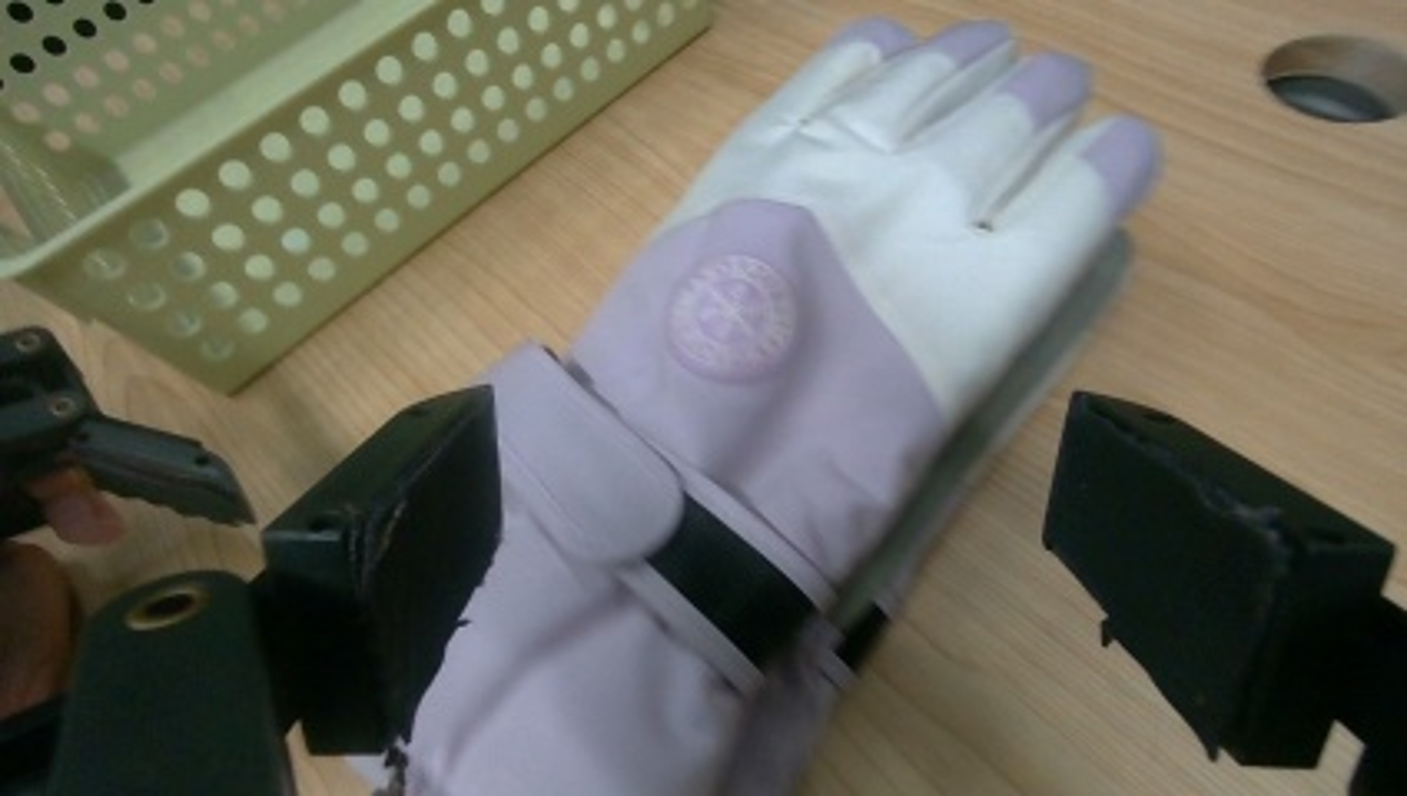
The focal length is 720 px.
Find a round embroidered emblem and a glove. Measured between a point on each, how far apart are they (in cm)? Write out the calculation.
Round embroidered emblem: pixel (735, 303), depth: about 15.7 cm
Glove: pixel (881, 237), depth: about 16.8 cm
Offset in the image plane: about 3.8 cm
Depth offset = 16.8 - 15.7 = 1.1 cm
Distance = sqrt(offset in the image plane^2 + depth offset^2) = sqrt(3.8^2 + 1.1^2) = 4.0 cm
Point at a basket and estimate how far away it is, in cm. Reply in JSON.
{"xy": [250, 140], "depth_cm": 21.9}
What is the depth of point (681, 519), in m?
0.14
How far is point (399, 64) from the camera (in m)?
0.24
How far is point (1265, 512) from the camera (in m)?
0.06
